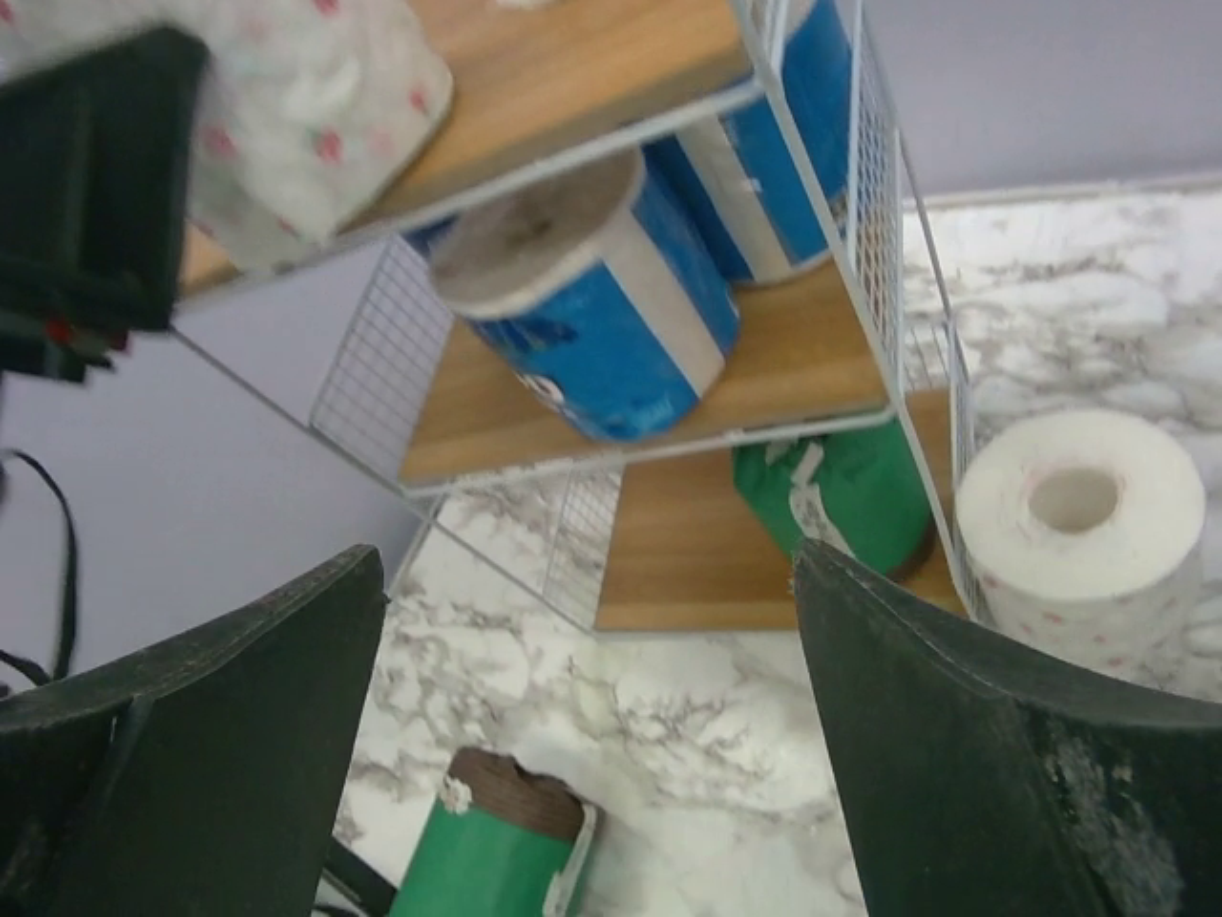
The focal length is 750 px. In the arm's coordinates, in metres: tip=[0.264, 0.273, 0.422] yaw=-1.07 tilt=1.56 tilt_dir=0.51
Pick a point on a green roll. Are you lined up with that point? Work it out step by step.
Green roll: at (846, 491)
Where the gripper would land if lowered straight down: (960, 886)
Error right in the image ≈ 0.013 m (measured parallel to the ground, though from here the point appears left of the landing spot)
Error up in the image ≈ 0.180 m
Image right, in the arm's axes = (cos(yaw), sin(yaw)) = (cos(-1.07), sin(-1.07)) = (0.480, -0.877)
Image up, in the arm's axes = (-sin(yaw), cos(yaw)) = (0.877, 0.480)
Move = error right × image right + error up × image up = 0.013 × (0.480, -0.877) + 0.180 × (0.877, 0.480) = (0.164, 0.075) m
Goal = tip + move = (0.264, 0.273) + (0.164, 0.075) = (0.428, 0.348) m
Length of the move = √(0.164² + 0.075²) = 0.180 m
Lined up (within 0.02 m)? 0.180 ≥ 0.02, so no
